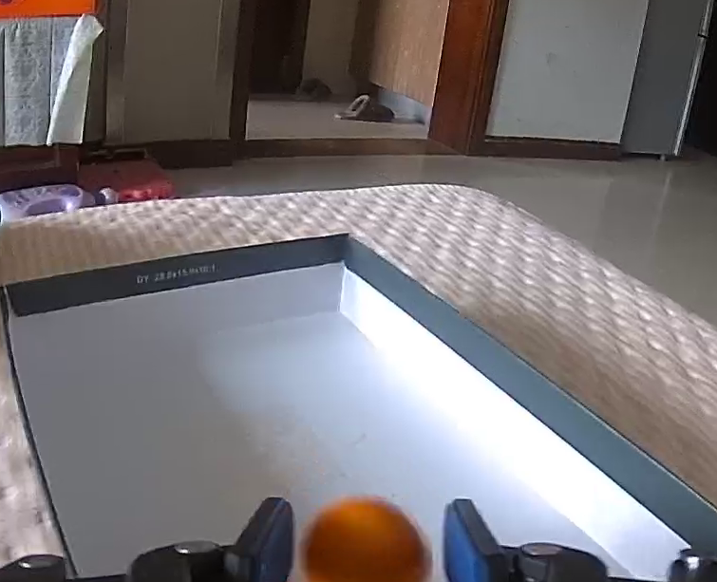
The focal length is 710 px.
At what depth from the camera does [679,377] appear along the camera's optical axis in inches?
13.65

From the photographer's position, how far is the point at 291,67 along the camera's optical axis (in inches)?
134.32

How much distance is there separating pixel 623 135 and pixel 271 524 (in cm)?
332.7

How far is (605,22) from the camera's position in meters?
2.722

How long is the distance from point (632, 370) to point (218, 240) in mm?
258

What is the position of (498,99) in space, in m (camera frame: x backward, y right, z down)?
(-2.658, 0.537, -0.752)

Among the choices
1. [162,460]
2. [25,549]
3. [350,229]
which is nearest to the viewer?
[25,549]

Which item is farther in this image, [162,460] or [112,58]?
[112,58]

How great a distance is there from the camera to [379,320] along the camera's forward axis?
0.334 metres

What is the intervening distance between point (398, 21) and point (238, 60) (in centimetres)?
134.8

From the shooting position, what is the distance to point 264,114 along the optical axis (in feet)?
9.463

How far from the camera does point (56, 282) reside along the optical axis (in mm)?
285

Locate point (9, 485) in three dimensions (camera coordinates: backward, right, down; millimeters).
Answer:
(-224, -125, 67)

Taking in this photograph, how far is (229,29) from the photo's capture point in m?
2.028

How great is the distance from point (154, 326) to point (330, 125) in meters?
2.684

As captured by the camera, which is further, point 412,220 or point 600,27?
point 600,27

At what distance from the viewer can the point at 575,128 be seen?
9.588 feet

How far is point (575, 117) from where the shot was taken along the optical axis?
289.4cm

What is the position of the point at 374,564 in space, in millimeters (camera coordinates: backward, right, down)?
(-139, 3, 56)

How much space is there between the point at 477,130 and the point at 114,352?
2542 millimetres

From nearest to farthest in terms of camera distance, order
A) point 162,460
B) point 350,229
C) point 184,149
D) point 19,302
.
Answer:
point 162,460
point 19,302
point 350,229
point 184,149

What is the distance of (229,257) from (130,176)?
1.646 m
